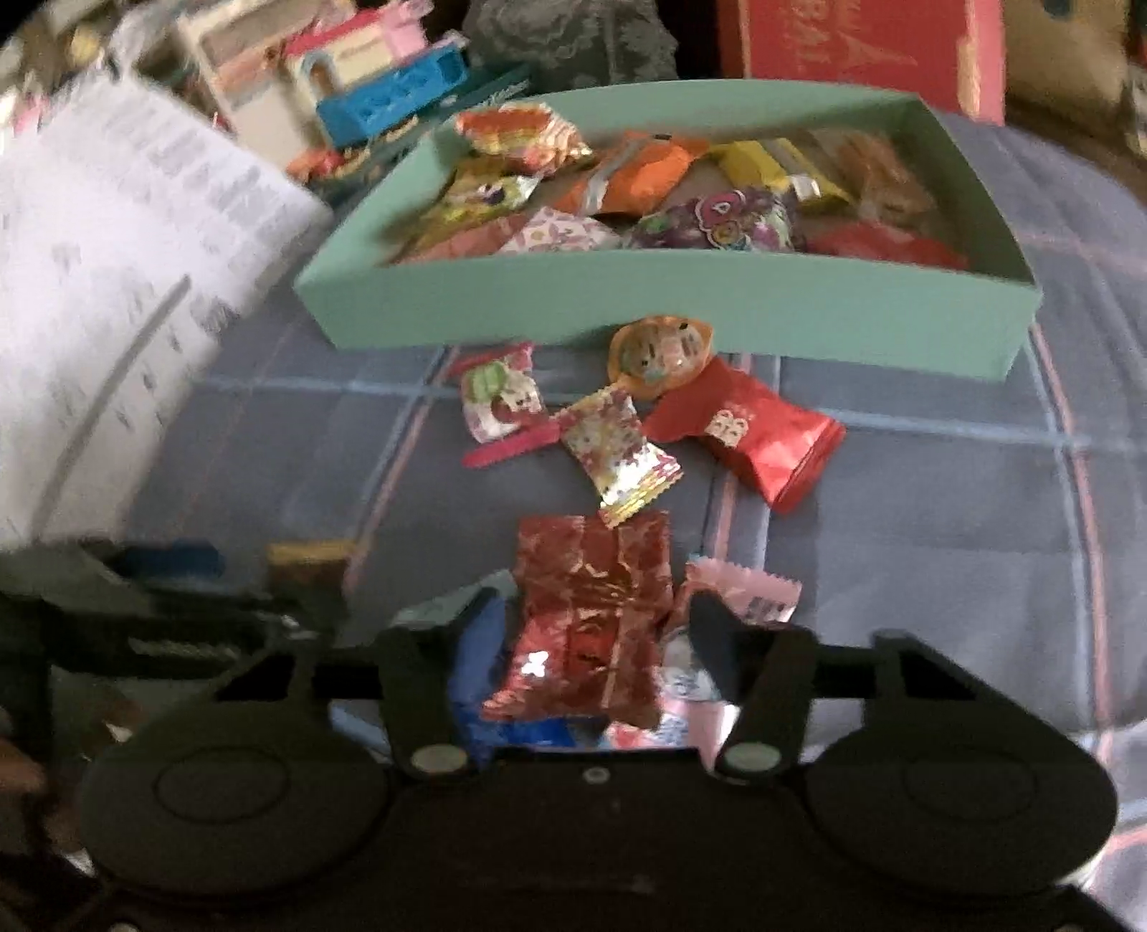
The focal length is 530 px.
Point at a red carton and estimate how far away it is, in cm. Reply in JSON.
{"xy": [846, 49], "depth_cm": 39.9}
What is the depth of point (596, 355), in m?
0.253
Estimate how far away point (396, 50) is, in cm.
69.7
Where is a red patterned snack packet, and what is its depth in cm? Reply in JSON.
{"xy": [778, 448], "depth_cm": 19.2}
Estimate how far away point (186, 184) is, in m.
0.430
